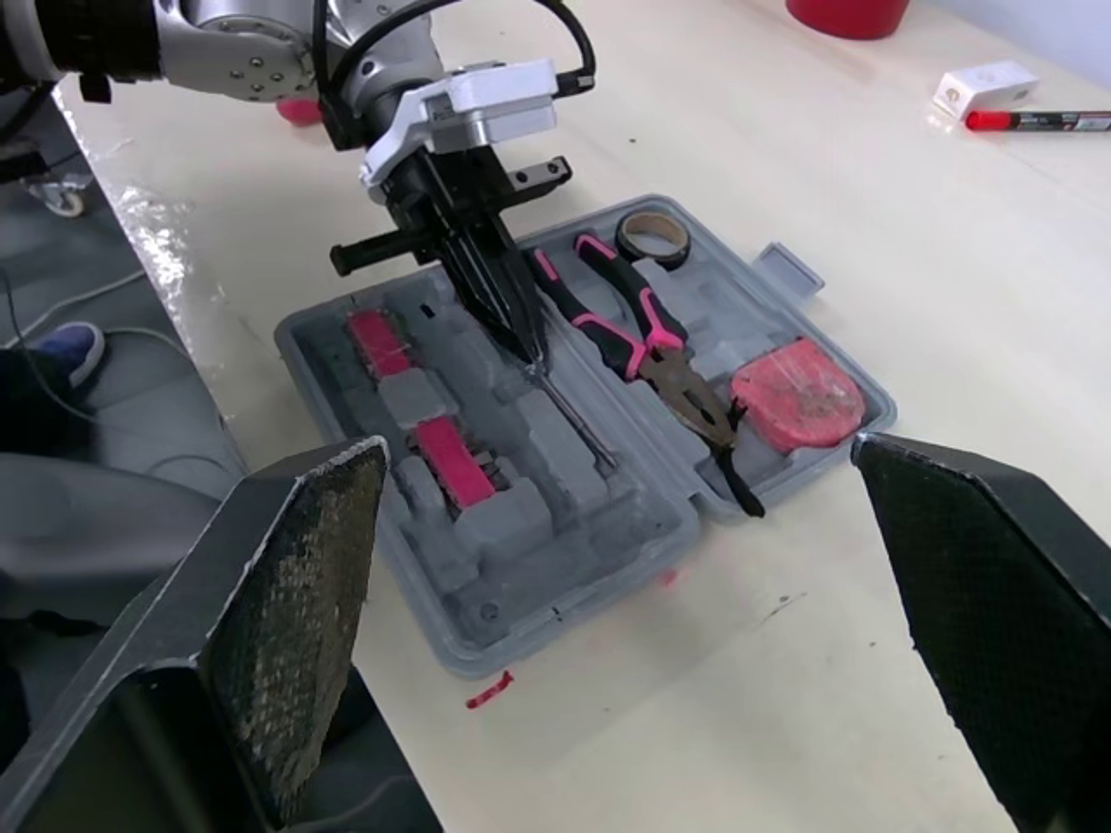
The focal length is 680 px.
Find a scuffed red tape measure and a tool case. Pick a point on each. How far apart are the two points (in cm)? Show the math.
Scuffed red tape measure: pixel (804, 403), depth ≈ 32.2 cm
Tool case: pixel (499, 573), depth ≈ 26.0 cm
Offset across the image ≈ 15.6 cm
Depth offset = 32.2 - 26.0 = 6.2 cm
Distance = √(offset across the image² + depth offset²) = √(15.6² + 6.2²) = 16.8 cm
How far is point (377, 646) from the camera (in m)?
0.249
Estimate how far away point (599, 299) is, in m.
0.357
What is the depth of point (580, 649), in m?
0.255
